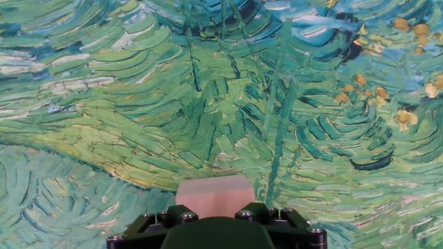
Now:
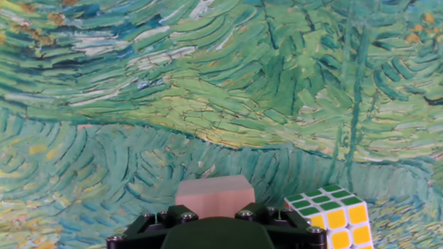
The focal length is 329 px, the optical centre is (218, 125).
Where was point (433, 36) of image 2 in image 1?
[365, 98]
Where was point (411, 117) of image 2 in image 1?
[335, 180]
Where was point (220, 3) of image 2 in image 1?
[144, 38]
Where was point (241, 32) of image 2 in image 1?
[164, 70]
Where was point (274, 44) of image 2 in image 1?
[197, 86]
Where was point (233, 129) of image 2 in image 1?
[144, 167]
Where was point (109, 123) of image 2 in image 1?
[14, 144]
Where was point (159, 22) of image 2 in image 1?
[79, 49]
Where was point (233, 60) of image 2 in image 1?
[152, 97]
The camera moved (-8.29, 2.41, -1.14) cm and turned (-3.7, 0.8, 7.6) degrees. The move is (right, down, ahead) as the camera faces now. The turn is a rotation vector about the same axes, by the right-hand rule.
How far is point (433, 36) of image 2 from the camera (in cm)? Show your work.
Match in image 1: (365, 98)
Lens distortion: small
With the camera's turn undone = (365, 98) rotated by (3.7, -0.8, -7.6) degrees = (355, 58)
Disparity in x = 355 - 433 = -78 px
Pixels from centre = 355 - 218 = 137 px
Depth = (focal length × move right - pixels from centre × move ahead) / disparity = (329 × (-8.29) - 137 × (-1.14)) / (-78) = (-2727.41 - (-156.18)) / (-78) = -2571.23 / (-78) = 33.0 cm
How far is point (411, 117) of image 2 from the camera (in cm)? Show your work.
Match in image 1: (335, 180)
Lens distortion: small
With the camera's turn undone = (335, 180) rotated by (3.7, -0.8, -7.6) degrees = (334, 143)
Disparity in x = 334 - 411 = -77 px
Pixels from centre = 334 - 218 = 116 px
Depth = (focal length × move right - pixels from centre × move ahead) / disparity = (329 × (-8.29) - 116 × (-1.14)) / (-77) = (-2727.41 - (-132.24)) / (-77) = -2595.17 / (-77) = 33.7 cm
